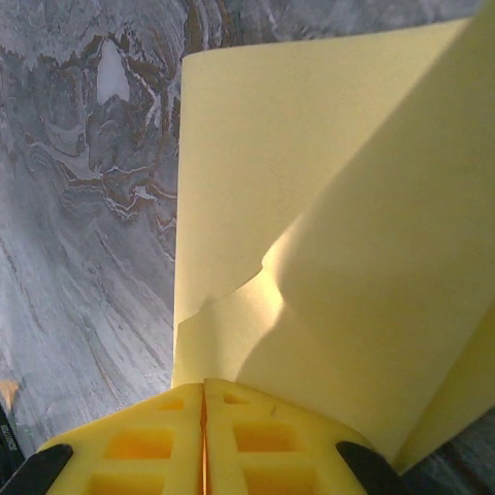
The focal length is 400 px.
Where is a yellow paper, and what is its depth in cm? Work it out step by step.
Pixel: (396, 267)
Opposite edges: (351, 38), (351, 426)
Apparent size = 426 - 38 = 388 px
True size: about 6.1 cm
Distance from the camera = focal length * true size / apparent size = 400 * 6.1 / 388 = 6.3 cm
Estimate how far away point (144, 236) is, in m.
0.12
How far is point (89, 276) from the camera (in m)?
0.16
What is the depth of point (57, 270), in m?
0.19
